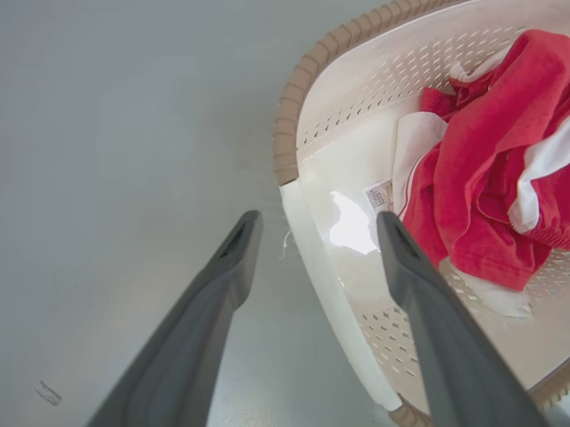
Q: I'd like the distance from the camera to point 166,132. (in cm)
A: about 25.7 centimetres
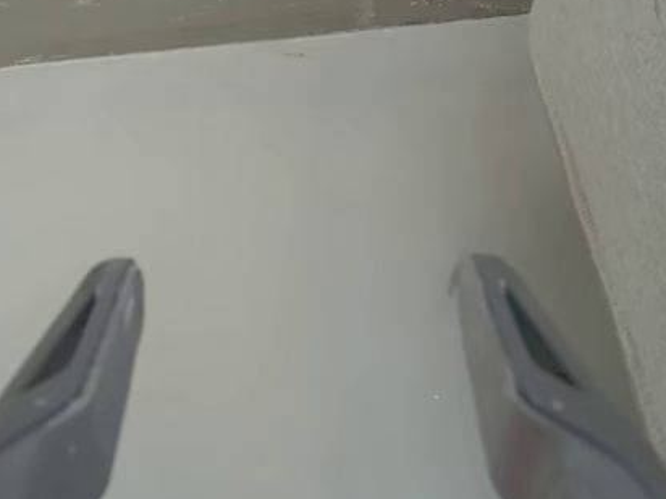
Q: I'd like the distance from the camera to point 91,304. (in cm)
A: about 9.5 centimetres
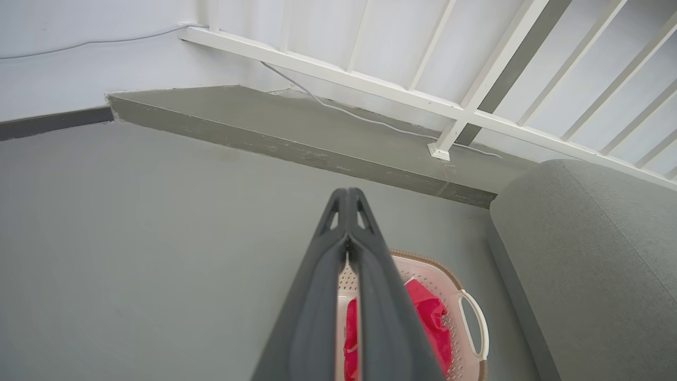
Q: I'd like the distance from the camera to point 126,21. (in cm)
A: about 59.3 centimetres
